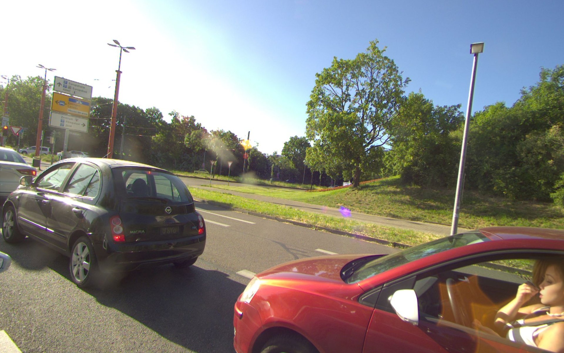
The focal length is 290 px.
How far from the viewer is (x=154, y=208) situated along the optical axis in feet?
12.1

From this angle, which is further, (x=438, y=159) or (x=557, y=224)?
(x=438, y=159)

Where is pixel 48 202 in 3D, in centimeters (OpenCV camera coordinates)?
(-324, 23, 400)

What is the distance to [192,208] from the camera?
13.9 feet

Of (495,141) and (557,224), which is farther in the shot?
(495,141)

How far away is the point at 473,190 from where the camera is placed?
18.6 meters

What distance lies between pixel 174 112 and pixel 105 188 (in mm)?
78263

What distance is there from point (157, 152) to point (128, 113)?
38.5 ft

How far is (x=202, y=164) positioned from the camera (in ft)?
250

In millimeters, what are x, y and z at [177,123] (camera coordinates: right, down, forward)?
(-26910, -15021, 73786)

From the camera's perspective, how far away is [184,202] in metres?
4.30

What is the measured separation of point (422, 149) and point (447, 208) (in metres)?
6.90

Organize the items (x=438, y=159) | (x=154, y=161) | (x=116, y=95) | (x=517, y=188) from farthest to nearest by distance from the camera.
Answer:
(x=154, y=161), (x=116, y=95), (x=438, y=159), (x=517, y=188)

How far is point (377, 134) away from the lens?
82.5ft

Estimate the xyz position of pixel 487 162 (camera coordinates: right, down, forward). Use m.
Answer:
(12.93, -1.33, 18.36)

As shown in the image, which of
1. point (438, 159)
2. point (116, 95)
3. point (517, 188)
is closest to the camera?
point (517, 188)

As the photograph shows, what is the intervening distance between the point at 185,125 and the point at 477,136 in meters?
72.3

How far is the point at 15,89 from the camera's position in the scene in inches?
2639

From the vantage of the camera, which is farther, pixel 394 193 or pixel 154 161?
pixel 154 161

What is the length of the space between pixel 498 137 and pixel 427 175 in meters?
5.15

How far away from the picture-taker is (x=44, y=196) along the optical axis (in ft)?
13.7

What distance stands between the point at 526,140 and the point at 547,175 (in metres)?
2.30

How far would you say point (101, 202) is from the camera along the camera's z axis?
11.4ft
